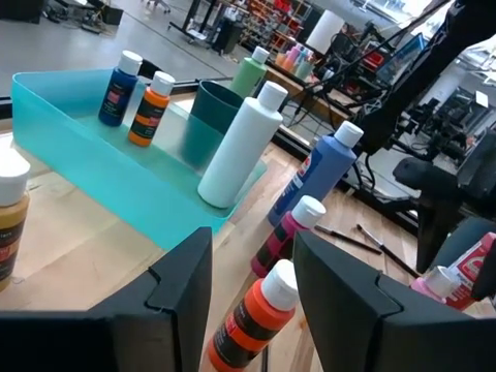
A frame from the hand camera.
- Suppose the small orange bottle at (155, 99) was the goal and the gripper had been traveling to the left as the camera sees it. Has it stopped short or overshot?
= stopped short
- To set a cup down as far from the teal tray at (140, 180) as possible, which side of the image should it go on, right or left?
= right
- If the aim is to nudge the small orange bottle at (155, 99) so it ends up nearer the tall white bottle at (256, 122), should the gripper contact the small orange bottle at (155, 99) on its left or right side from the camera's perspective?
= left
